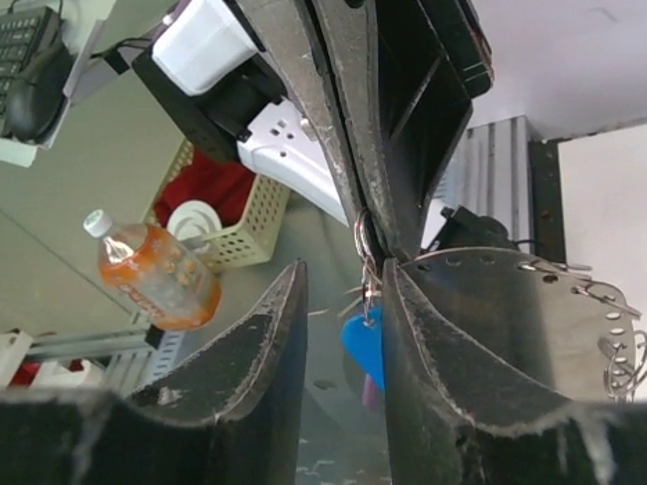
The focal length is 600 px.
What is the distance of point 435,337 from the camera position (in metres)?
0.10

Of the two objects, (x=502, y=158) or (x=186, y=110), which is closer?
(x=186, y=110)

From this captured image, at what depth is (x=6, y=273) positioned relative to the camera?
69.73 inches

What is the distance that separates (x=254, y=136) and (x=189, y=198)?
15.69 inches

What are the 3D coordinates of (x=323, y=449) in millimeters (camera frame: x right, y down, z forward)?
(1, 205, 607)

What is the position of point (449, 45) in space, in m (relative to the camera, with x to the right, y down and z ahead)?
(0.043, -0.068, 0.199)

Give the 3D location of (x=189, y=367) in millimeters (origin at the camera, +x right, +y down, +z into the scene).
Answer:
(-19, 18, 86)

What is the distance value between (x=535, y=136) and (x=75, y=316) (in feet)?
5.08

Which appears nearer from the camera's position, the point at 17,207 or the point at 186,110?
the point at 186,110

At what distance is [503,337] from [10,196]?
1.58 meters

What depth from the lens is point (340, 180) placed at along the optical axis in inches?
6.78

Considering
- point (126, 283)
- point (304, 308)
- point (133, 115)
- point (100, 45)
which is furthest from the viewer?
point (133, 115)

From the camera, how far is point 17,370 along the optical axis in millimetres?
928

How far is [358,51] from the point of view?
16.9cm

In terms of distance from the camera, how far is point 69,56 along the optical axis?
56.4 centimetres

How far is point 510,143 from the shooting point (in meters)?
0.75

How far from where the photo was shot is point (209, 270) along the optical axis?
81.6 centimetres

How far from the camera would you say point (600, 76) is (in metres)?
0.70

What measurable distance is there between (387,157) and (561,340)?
0.225 feet

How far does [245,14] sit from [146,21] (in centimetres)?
65.5

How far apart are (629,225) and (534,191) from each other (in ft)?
0.40

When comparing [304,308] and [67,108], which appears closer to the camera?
[304,308]

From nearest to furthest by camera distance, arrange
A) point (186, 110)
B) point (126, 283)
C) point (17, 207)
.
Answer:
point (186, 110), point (126, 283), point (17, 207)
